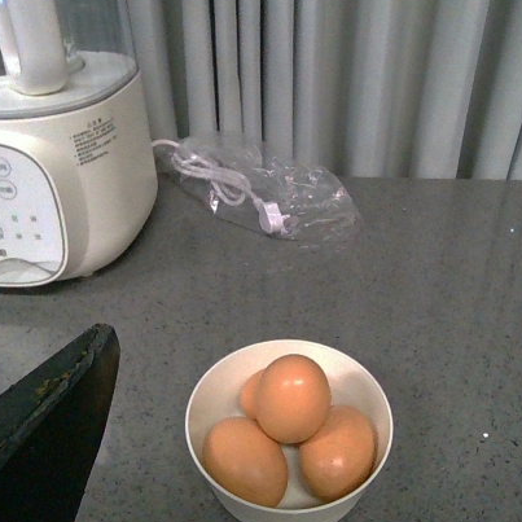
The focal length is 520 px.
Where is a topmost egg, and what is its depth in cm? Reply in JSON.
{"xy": [293, 398], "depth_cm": 27.4}
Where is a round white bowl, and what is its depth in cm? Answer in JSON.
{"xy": [363, 390], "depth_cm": 32.1}
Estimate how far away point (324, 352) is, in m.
0.341
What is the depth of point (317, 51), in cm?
59.5
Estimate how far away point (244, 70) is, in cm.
61.1
